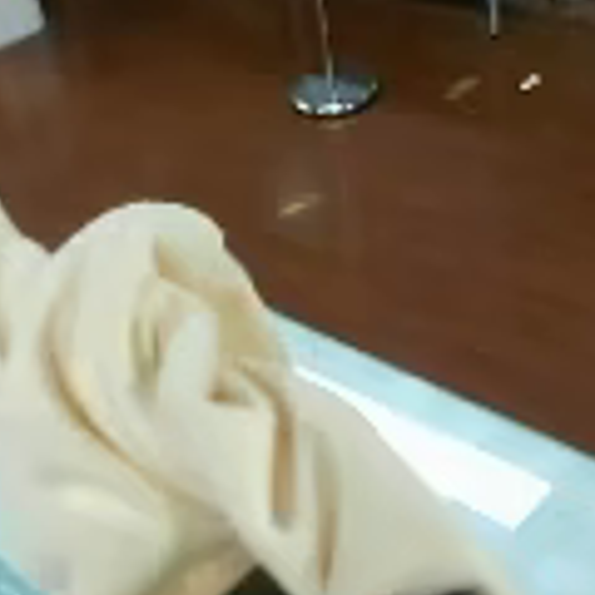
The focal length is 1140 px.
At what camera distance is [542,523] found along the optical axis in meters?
0.878

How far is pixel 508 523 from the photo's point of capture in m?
0.884

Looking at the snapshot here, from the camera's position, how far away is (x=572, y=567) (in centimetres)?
84.2

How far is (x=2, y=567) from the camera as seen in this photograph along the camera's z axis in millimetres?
929

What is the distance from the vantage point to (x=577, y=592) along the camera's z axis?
824mm

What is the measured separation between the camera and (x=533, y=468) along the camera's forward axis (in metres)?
0.920

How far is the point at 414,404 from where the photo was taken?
3.275 ft
